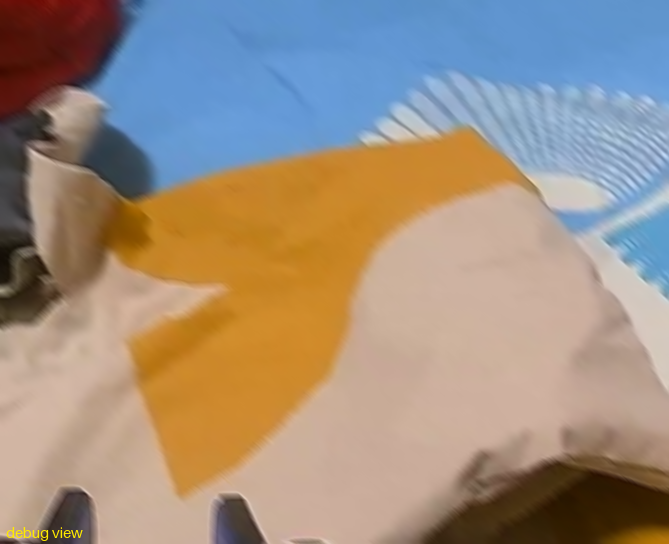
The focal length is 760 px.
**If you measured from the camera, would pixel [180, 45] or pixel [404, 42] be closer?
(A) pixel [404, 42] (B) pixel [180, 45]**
(A) pixel [404, 42]

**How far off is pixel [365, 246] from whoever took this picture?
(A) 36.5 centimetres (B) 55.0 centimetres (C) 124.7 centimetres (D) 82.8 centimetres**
(A) 36.5 centimetres

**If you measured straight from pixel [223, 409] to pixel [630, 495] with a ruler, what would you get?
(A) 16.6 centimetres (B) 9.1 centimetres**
(A) 16.6 centimetres

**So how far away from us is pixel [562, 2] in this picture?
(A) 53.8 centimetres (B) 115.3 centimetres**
(A) 53.8 centimetres

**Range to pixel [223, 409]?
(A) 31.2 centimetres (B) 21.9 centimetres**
(A) 31.2 centimetres

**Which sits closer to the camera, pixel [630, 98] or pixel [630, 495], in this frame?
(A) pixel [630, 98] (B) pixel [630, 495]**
(B) pixel [630, 495]

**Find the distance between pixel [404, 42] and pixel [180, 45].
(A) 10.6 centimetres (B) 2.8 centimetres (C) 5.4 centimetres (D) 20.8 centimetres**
(D) 20.8 centimetres

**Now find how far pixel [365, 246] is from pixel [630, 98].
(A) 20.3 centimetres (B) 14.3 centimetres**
(A) 20.3 centimetres

